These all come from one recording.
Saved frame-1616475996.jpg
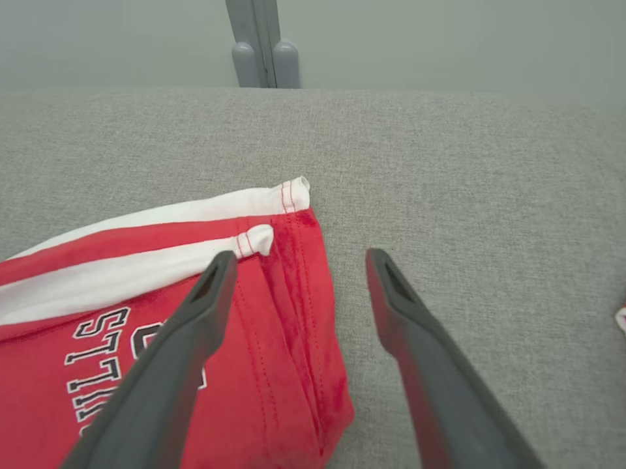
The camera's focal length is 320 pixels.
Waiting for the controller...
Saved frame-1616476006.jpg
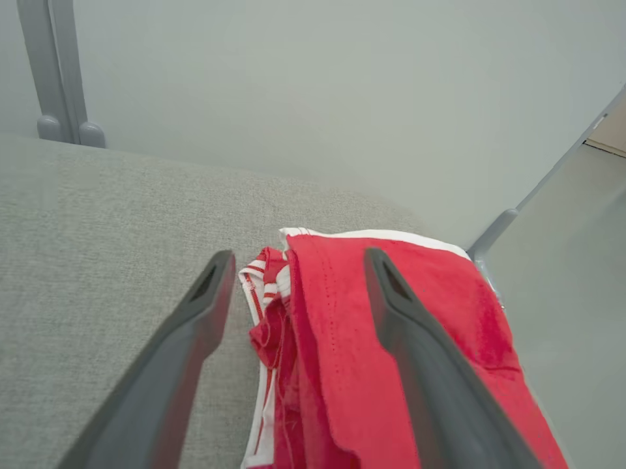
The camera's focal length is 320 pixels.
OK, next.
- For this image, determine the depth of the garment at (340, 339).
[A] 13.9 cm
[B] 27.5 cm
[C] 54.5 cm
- [A] 13.9 cm
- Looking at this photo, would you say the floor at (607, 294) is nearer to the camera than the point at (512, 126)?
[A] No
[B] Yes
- [A] No
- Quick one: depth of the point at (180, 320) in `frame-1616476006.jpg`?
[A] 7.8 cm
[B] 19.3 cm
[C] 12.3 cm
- [A] 7.8 cm
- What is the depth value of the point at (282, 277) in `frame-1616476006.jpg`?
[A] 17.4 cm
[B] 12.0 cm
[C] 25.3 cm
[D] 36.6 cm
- [A] 17.4 cm
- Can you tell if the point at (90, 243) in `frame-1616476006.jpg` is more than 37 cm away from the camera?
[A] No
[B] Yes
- [A] No
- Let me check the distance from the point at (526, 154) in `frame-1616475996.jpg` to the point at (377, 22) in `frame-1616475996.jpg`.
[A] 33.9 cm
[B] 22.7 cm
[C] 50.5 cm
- [A] 33.9 cm
